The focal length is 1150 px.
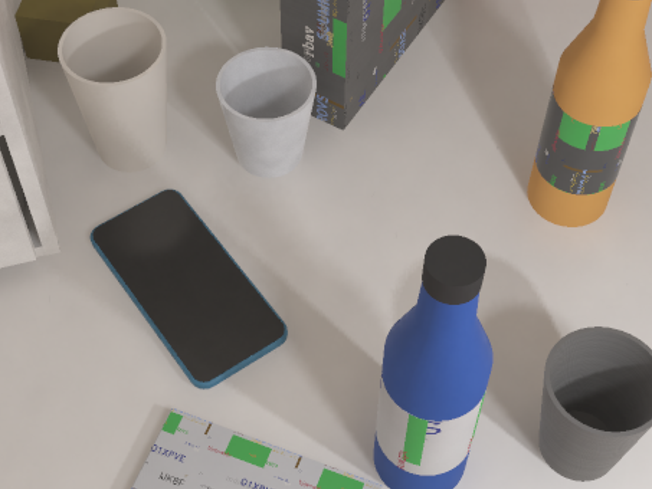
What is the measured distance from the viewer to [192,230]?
84.0cm

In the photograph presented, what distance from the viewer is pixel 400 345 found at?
0.618 meters

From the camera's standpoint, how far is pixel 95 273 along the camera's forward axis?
0.828m

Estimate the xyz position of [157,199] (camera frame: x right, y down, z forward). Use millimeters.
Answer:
(-126, -34, 856)

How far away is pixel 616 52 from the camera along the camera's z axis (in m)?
0.720

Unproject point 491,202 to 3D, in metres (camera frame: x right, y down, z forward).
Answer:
(0.124, -0.032, 0.868)

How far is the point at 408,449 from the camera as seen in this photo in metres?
0.678

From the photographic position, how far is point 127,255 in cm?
82.8

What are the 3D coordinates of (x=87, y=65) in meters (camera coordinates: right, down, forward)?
(-0.178, -0.133, 0.845)

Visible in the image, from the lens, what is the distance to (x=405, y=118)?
91.4cm

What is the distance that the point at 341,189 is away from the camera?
2.866 feet

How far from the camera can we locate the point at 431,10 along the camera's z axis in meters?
0.967
